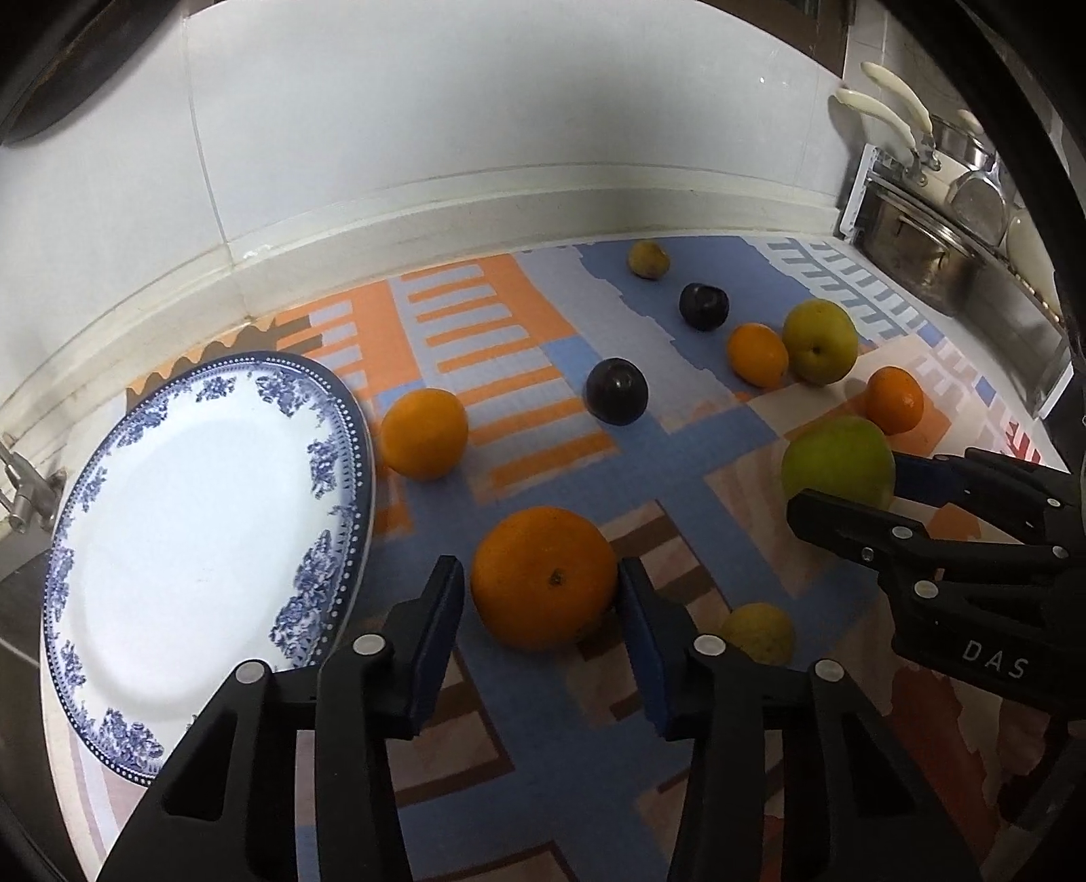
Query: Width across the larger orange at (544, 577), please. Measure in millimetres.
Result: Somewhere near 40 mm.
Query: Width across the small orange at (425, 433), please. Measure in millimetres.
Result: Somewhere near 33 mm.
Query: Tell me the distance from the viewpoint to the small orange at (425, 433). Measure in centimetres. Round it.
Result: Somewhere near 14 cm.
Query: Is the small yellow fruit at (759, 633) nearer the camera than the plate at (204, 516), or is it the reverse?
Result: Looks like the small yellow fruit.
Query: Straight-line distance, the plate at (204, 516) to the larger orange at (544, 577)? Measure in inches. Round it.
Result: Around 6 in, point to point.
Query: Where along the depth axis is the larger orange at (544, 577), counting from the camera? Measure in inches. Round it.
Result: Approximately 4 in.
